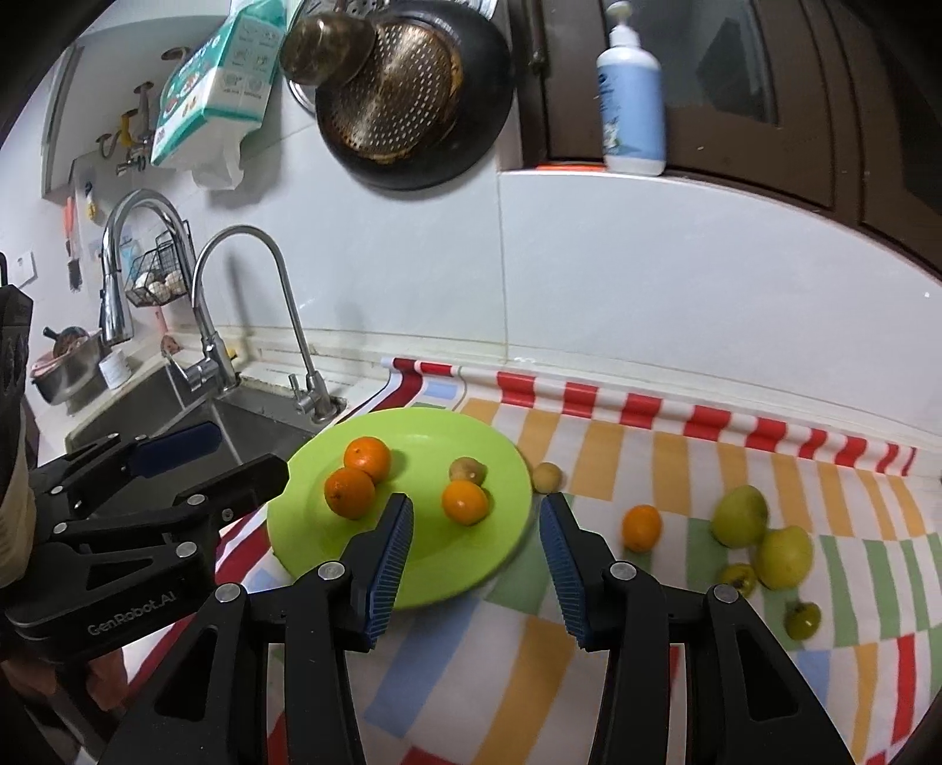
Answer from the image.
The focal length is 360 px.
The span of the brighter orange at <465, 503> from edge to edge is 0.037 m.
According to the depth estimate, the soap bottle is 0.241 m from the camera.
